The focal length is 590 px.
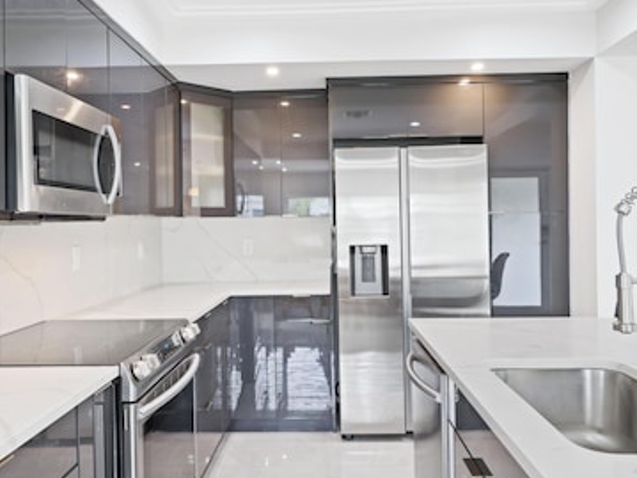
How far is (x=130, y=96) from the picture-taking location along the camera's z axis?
9.28ft

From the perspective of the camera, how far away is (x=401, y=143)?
3.71 m

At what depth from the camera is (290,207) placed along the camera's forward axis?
390 cm

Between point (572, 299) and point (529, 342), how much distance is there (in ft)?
6.60

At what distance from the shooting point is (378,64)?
345 cm

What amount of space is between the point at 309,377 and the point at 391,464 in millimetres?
742

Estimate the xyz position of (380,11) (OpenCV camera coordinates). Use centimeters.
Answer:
(35, -129, 331)

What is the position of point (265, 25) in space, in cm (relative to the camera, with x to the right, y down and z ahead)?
(-31, -123, 336)

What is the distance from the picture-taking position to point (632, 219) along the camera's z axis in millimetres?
3509

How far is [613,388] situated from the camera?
1.62 metres

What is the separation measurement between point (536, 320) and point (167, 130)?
7.59 ft

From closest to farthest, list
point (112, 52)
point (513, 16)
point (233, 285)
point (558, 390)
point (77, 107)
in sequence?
point (558, 390)
point (77, 107)
point (112, 52)
point (513, 16)
point (233, 285)

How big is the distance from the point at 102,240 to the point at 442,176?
1.99 metres

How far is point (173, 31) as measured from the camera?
11.0 feet

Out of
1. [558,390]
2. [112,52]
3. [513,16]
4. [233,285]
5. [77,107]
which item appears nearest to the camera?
[558,390]

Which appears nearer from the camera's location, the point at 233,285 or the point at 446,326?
the point at 446,326

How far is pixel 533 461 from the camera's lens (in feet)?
3.18

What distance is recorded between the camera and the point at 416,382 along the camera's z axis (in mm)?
2032

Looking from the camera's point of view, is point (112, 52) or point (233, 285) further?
point (233, 285)

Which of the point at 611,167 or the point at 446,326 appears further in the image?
the point at 611,167

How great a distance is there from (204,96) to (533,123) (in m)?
2.11

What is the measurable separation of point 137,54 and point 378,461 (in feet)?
8.34

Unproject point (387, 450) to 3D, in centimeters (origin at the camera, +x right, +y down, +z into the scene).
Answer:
(40, 123, 345)
